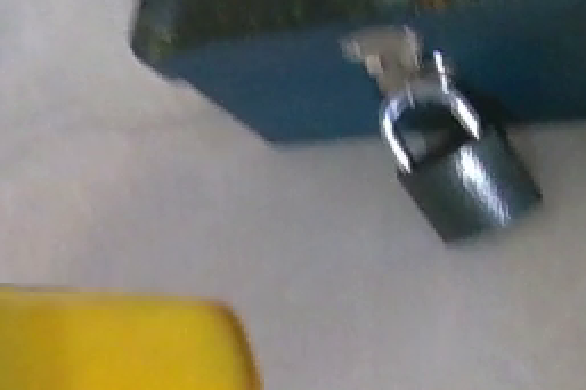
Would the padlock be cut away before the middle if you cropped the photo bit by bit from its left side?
no
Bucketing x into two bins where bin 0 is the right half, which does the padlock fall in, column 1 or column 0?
column 0
